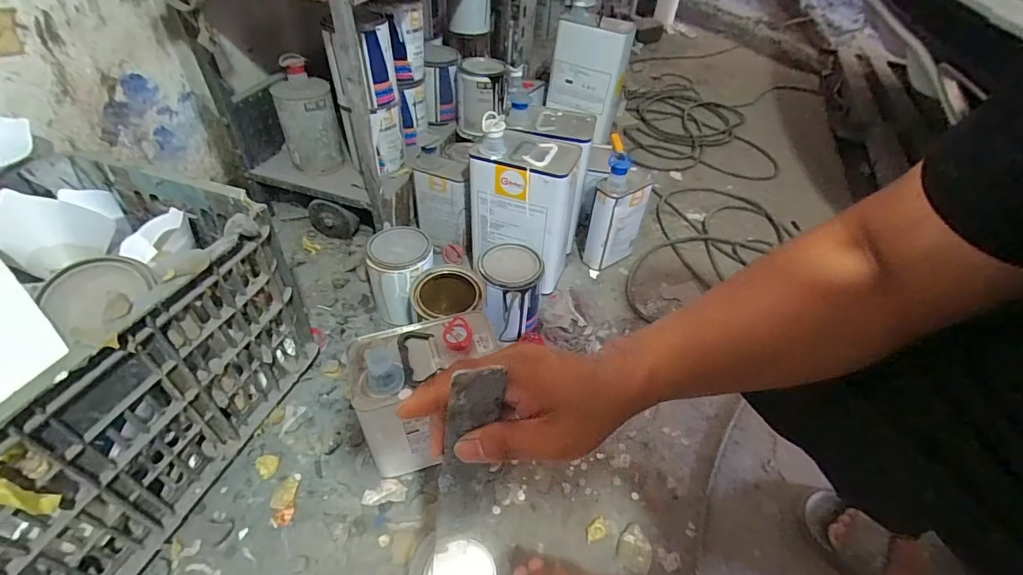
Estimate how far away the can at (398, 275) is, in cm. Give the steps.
Edge pixels: (399, 226), (399, 326)
Physical size ≈ 16.8 cm
Size in pixels = 326 - 226 = 100 px
Focal length ≈ 450 px
Depth = focal length * physical size / size in pixels = 450 * 16.8 / 100 = 75.6 cm
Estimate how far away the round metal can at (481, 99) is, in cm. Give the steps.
Edge pixels: (481, 56), (473, 140)
Physical size ≈ 17.8 cm
Size in pixels = sqrt((481 - 473)^2 + (140 - 56)^2) = 84 px
Depth = focal length * physical size / size in pixels = 450 * 17.8 / 84 = 95.4 cm
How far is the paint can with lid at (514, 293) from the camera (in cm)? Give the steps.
Edge pixels: (509, 243), (509, 343)
Physical size ≈ 16.5 cm
Size in pixels = 343 - 243 = 100 px
Depth = focal length * physical size / size in pixels = 450 * 16.5 / 100 = 74.2 cm
